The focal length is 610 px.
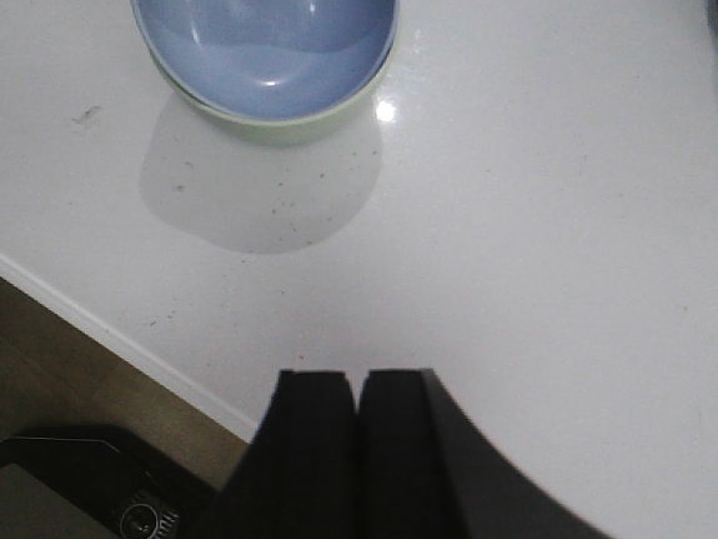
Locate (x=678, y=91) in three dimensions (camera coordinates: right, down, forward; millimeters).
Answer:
(200, -111, 389)

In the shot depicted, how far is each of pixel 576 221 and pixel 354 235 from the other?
12.8 centimetres

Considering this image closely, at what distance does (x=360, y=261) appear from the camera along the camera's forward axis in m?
0.342

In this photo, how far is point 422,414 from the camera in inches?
3.99

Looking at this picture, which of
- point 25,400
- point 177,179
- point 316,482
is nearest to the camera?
point 316,482

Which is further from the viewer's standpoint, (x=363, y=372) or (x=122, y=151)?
(x=122, y=151)

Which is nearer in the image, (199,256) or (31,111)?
(199,256)

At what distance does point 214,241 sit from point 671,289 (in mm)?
254

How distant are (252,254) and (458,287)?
11.5 cm

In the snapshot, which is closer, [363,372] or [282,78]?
[363,372]

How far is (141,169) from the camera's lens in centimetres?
35.2

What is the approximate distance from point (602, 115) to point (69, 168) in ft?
1.046

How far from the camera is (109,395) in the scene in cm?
104.6

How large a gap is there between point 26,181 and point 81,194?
0.032 metres

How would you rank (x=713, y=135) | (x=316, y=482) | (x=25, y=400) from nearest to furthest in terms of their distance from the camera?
(x=316, y=482) < (x=713, y=135) < (x=25, y=400)

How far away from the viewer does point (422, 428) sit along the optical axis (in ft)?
0.322

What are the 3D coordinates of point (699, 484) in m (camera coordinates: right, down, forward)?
(0.169, 0.106, 0.315)

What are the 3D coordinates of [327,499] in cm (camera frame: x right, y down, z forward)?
(-0.4, 3.0, 8.2)

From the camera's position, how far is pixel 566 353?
0.332 metres

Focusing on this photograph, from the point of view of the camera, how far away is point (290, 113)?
0.352 metres

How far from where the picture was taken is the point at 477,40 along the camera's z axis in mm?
394

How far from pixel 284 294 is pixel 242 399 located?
0.059m

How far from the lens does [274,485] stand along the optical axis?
8.4 centimetres
